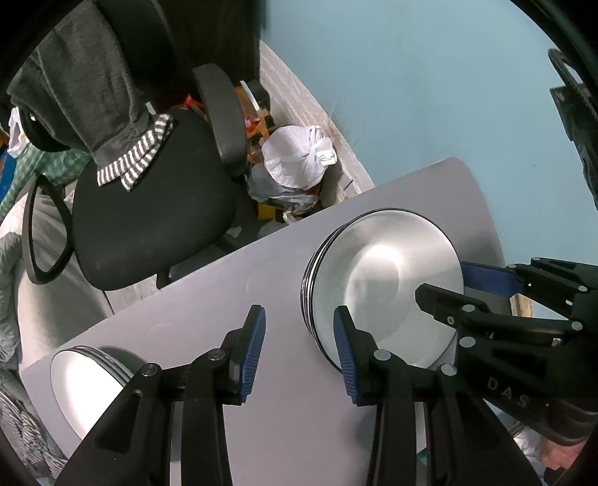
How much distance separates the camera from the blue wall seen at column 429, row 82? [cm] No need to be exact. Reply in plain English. Roughly 23 centimeters from the viewpoint.
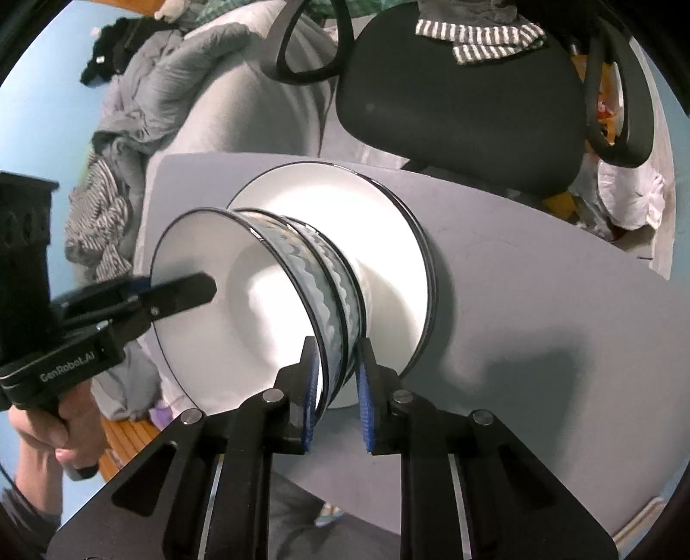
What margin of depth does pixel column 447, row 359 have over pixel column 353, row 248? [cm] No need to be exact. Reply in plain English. About 3 centimeters further away.
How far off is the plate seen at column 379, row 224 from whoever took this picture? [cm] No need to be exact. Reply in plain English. I'd estimate 14 centimeters.
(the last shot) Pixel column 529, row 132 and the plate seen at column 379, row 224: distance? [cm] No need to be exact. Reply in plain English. Straight line: 36 centimeters.
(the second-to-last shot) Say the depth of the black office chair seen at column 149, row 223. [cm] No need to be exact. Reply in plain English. Looks like 41 centimeters.
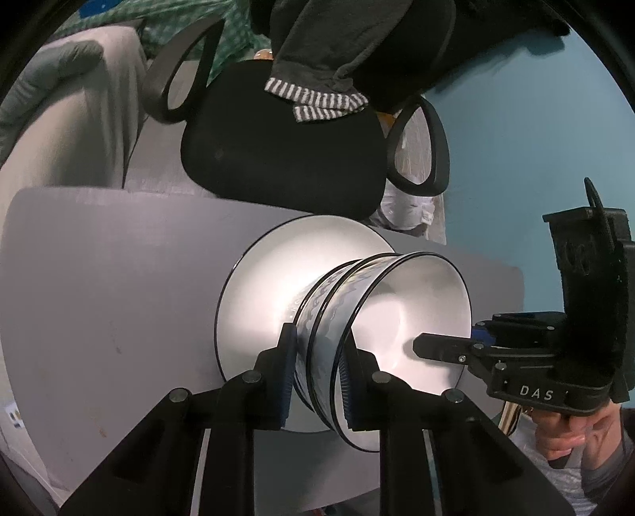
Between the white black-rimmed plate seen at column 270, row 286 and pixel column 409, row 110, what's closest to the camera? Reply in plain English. the white black-rimmed plate seen at column 270, row 286
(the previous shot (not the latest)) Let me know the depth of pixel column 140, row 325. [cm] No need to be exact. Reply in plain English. I'd say 10 centimeters.
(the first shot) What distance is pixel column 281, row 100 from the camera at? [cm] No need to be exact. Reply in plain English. Looks like 72 centimeters.
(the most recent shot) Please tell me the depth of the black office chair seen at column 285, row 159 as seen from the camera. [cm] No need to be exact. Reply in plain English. 45 centimeters or so.
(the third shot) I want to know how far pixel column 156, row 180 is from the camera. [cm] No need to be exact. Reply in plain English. Its depth is about 72 centimeters.
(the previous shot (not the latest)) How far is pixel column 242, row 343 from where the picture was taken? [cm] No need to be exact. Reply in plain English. I'd estimate 15 centimeters.
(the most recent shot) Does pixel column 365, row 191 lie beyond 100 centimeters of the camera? no
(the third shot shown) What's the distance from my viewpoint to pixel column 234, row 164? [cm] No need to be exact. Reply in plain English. The camera is 41 centimeters from pixel column 234, row 164.
